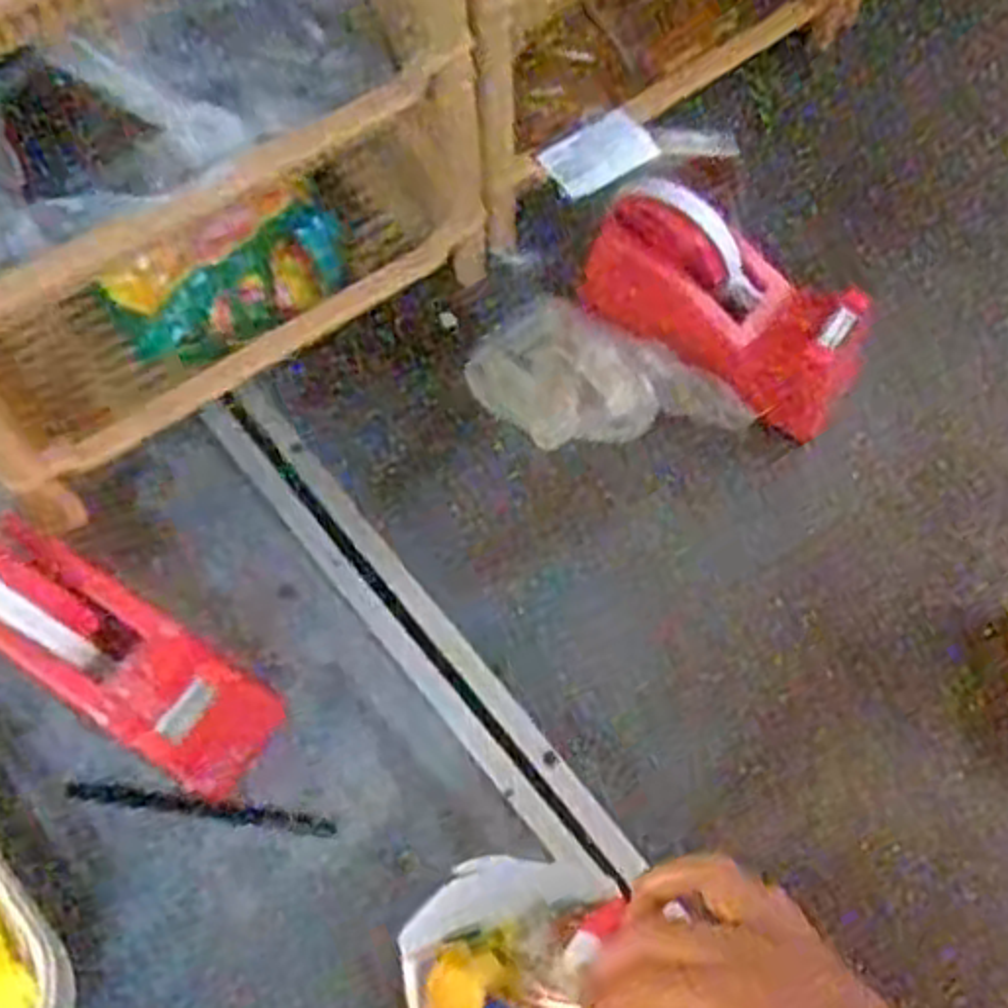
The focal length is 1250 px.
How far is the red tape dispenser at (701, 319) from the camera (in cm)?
69.2
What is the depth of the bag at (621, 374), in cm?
69.8
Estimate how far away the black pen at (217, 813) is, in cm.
62.1
